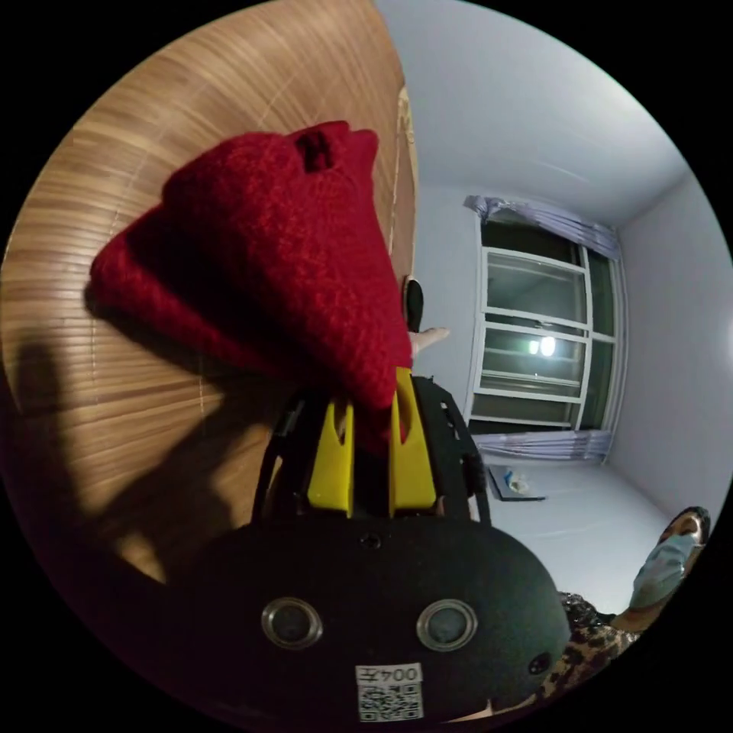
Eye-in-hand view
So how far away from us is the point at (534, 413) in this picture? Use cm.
208.3 centimetres.
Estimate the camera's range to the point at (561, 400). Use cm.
194.4 centimetres.
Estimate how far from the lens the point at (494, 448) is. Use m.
1.976 metres.
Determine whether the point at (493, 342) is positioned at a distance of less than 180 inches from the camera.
Yes.
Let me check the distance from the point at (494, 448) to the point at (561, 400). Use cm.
108.3 centimetres.
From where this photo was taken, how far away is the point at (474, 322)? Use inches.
82.3 inches.
